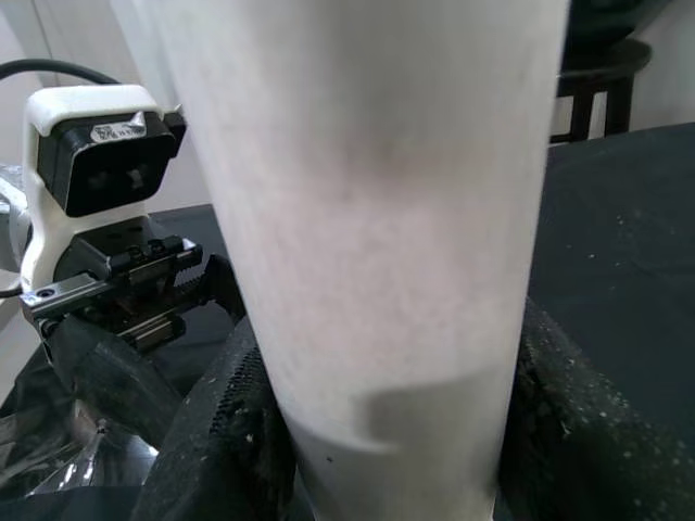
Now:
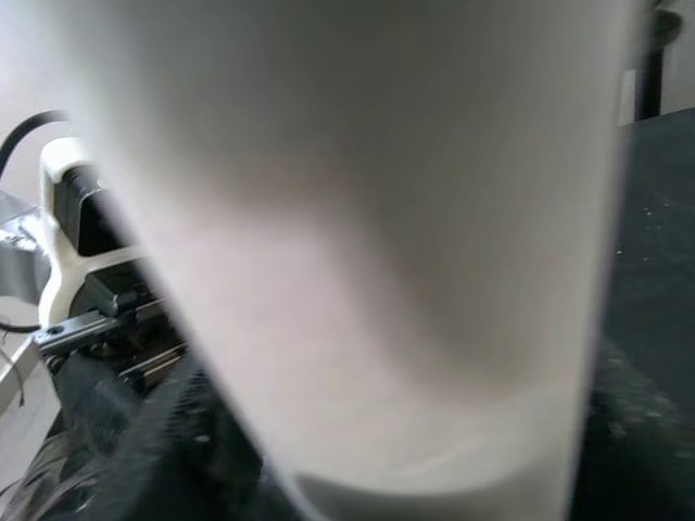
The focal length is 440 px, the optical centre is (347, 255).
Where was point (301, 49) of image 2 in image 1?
out of view
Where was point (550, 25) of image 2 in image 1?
out of view
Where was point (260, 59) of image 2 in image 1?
out of view
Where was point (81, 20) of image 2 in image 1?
out of view
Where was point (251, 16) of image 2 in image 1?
out of view
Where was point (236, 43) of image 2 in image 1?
out of view
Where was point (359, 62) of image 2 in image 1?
out of view
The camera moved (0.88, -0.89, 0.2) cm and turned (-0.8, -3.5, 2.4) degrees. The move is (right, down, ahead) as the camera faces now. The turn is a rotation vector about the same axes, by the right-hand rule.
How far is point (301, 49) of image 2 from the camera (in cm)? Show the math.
In image 1: out of view, so can't triangulate
Depth by eye ≈ 4.5 cm
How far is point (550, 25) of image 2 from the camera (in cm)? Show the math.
In image 1: out of view, so can't triangulate
Depth by eye ≈ 4.6 cm
